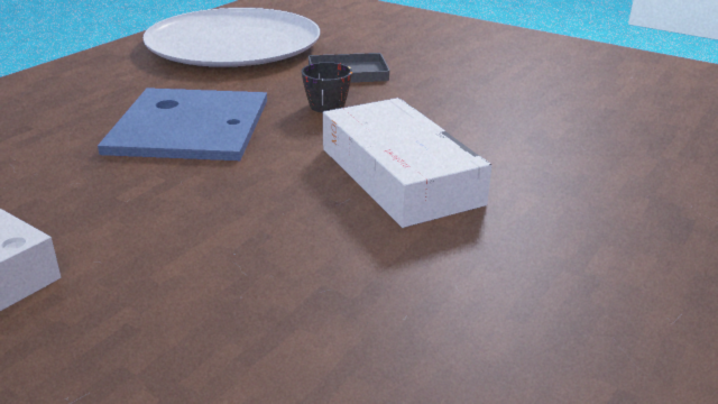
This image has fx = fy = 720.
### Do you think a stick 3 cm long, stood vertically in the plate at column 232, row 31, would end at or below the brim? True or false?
false

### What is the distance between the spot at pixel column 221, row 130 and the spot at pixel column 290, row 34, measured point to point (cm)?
about 37 cm

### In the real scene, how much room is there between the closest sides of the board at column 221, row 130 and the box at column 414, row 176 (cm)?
about 8 cm

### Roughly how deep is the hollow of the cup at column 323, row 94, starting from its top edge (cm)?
about 4 cm

